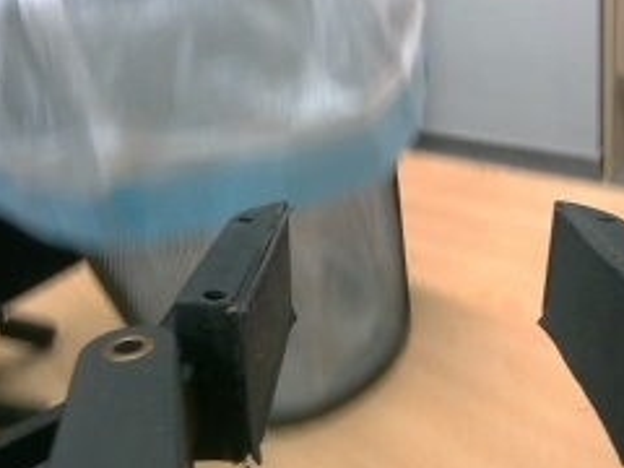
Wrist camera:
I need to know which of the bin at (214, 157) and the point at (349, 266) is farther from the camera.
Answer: The point at (349, 266).
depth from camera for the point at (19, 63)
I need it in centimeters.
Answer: 21.1 cm.
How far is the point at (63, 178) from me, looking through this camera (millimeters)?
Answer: 225 mm.
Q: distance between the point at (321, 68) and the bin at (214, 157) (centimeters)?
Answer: 5.3 cm.
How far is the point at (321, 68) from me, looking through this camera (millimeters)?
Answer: 215 mm.
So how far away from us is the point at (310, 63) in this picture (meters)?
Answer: 0.214 m.
